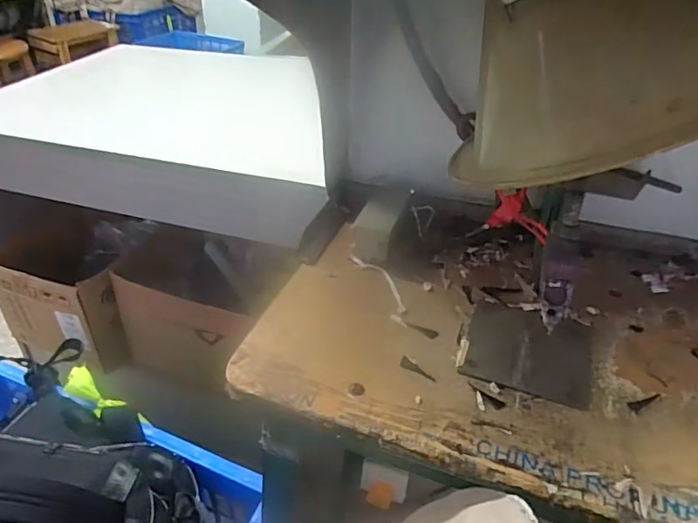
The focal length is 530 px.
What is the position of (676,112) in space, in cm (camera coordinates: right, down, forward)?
(16.1, -7.4, 27.6)

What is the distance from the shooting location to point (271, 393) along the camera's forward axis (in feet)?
1.42

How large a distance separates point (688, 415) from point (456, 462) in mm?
195

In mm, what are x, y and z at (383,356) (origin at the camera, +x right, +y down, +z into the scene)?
(30, 84, 472)

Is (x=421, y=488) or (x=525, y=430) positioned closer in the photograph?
(x=525, y=430)

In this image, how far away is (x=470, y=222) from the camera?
640mm

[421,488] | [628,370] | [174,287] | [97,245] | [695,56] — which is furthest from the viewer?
[97,245]

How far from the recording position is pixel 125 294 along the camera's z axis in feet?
3.65

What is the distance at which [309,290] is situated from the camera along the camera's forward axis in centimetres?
54.2

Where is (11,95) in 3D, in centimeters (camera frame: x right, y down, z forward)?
(-72.8, -35.9, 110.6)

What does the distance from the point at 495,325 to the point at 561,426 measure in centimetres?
11.5

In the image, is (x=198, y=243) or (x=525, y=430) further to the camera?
(x=198, y=243)

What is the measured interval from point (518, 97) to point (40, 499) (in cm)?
61.9

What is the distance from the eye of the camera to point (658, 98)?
0.925ft

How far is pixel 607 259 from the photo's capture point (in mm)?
611

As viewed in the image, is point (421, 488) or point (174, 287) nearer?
point (421, 488)

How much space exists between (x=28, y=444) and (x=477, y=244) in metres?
0.61

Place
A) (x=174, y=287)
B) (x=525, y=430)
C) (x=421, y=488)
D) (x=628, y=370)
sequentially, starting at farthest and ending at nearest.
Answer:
(x=174, y=287), (x=421, y=488), (x=628, y=370), (x=525, y=430)

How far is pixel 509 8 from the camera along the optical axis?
314 millimetres

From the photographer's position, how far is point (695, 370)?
47.9 cm

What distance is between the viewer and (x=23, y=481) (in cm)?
56.5

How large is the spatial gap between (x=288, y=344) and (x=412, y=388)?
0.385 ft

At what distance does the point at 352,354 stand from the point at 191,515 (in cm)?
42.0
